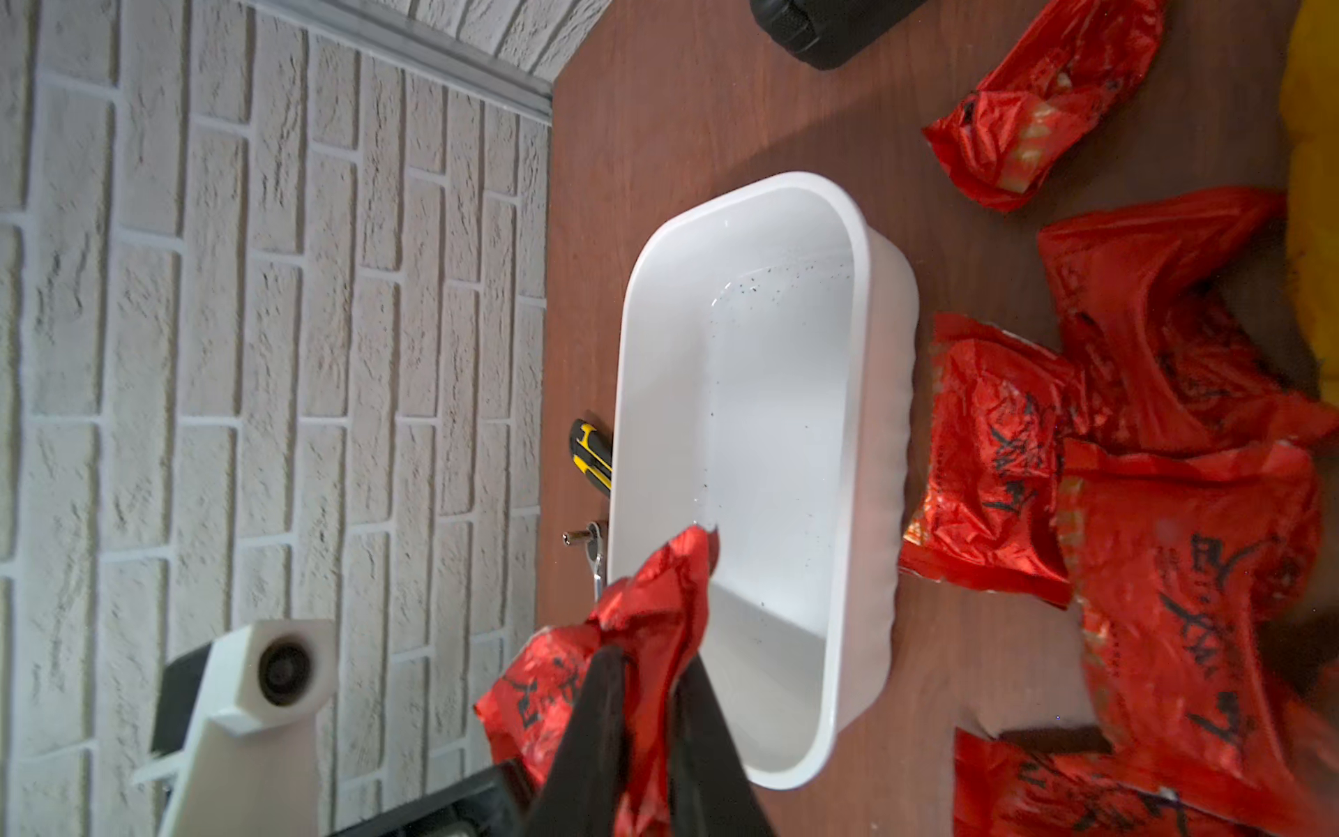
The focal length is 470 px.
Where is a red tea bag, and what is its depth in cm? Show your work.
Pixel: (1076, 65)
Endpoints: (1015, 47), (1094, 126)
Size in the image = √((1094 - 1015)² + (126 - 47)²) = 112 px
Real size ≈ 3.7 cm
Distance = focal length · real size / size in the image = 470 · 3.7 / 112 = 15.5 cm
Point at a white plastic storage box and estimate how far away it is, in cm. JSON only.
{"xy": [769, 309], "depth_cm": 27.7}
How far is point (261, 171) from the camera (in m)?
0.476
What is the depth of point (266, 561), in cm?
48.1
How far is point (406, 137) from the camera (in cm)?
55.3
